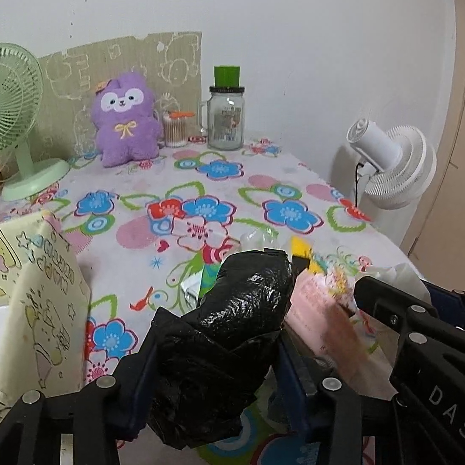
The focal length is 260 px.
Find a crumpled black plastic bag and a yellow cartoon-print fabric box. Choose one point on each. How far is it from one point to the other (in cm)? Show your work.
Crumpled black plastic bag: at (226, 342), depth ≈ 10.3 cm
Yellow cartoon-print fabric box: at (44, 308), depth ≈ 13.0 cm
Offset across the image ≈ 10.7 cm
Depth offset = 13.0 − 10.3 = 2.7 cm
Distance = √(offset across the image² + depth offset²) = √(10.7² + 2.7²) = 11.0 cm
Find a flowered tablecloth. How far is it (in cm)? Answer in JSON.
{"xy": [137, 266], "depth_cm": 26.3}
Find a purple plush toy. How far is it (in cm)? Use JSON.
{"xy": [127, 121], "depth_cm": 43.3}
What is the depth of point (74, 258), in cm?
19.9
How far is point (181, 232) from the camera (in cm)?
30.3
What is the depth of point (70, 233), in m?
0.306
